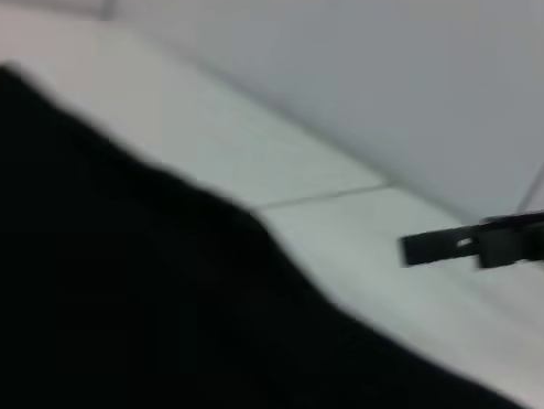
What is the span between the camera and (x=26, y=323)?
369 millimetres

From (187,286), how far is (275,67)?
0.610 meters

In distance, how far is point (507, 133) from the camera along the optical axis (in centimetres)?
86.3

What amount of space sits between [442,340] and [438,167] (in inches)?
15.60

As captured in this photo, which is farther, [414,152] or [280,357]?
[414,152]

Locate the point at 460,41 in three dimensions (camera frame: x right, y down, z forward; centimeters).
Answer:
(24.2, -20.9, 87.5)

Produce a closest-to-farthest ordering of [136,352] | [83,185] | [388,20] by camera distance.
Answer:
[136,352] → [83,185] → [388,20]

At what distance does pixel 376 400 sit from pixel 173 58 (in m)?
0.785

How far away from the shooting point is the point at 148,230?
52.5 centimetres

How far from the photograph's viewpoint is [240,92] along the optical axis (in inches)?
41.69

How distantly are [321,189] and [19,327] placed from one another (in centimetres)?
48.1

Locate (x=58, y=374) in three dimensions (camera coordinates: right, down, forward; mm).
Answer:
(-109, 87, 343)

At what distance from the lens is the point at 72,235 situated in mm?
472

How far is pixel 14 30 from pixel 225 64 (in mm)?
318

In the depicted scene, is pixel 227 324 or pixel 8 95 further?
pixel 8 95

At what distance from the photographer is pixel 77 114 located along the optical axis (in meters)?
0.683

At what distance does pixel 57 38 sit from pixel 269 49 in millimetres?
304

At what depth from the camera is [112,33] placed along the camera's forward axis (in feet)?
3.541

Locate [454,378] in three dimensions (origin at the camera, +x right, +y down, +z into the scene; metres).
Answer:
(0.133, 0.127, 0.493)

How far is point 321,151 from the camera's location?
36.91 inches

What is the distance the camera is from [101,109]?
2.446 ft

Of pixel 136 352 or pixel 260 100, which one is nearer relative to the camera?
pixel 136 352

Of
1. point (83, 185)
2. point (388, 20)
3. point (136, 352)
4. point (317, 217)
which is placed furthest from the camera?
point (388, 20)
